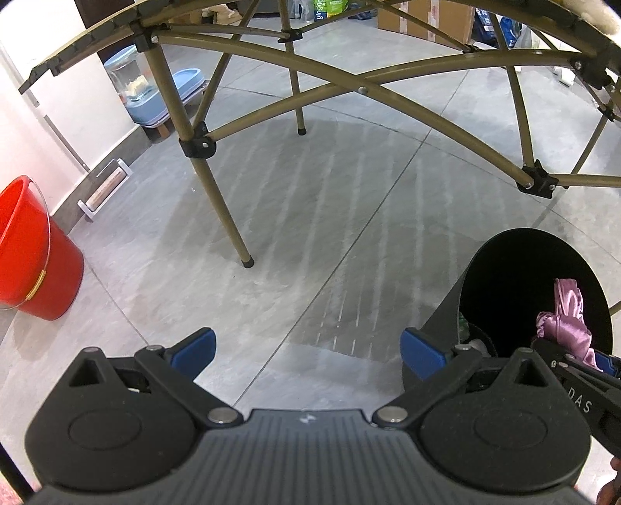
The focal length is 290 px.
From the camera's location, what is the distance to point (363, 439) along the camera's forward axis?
0.170 feet

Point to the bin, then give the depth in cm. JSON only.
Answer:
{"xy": [504, 279], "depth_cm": 32.6}

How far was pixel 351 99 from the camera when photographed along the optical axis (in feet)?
2.777

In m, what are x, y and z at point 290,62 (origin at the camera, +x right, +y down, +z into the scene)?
(-0.015, -0.162, 0.197)

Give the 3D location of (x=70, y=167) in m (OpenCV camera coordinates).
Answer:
(-0.739, -0.290, 0.637)

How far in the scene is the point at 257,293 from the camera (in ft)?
1.825

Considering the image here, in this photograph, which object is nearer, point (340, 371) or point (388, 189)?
point (340, 371)

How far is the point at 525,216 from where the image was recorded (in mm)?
574

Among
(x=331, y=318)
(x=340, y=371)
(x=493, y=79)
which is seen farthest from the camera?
(x=493, y=79)

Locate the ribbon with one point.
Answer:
[566,317]

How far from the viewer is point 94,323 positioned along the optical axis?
1.831 ft

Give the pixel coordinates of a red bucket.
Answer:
[30,256]

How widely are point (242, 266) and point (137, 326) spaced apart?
0.276 m

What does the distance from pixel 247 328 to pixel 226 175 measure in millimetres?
417

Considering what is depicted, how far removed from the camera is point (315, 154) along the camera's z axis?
724 mm

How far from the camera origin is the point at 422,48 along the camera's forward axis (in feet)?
3.577

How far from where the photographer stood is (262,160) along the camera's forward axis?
0.736 meters

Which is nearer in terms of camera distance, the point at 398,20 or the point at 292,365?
the point at 292,365

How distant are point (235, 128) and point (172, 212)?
47.9cm

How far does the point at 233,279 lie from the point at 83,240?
56.2cm
